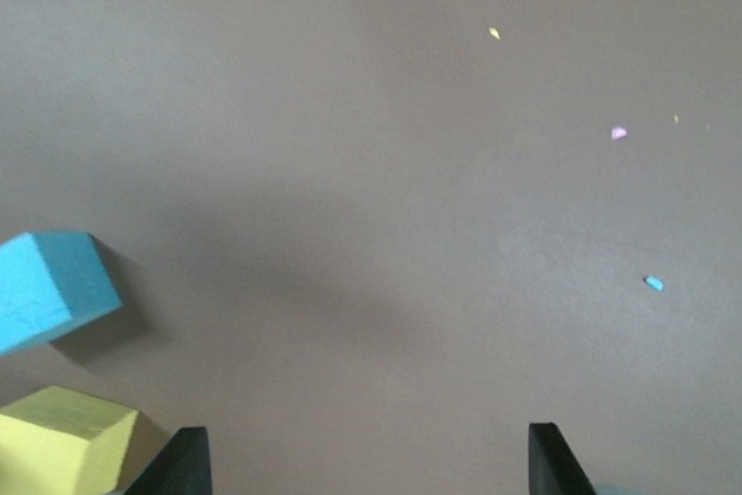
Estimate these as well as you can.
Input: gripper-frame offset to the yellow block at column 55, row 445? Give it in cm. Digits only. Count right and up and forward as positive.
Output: [-20.0, -8.7, 15.5]
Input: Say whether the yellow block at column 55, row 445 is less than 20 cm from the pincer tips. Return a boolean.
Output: false
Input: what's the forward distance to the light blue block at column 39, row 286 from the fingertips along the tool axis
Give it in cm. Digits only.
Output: 16.7
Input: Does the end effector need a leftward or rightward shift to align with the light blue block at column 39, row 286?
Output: left
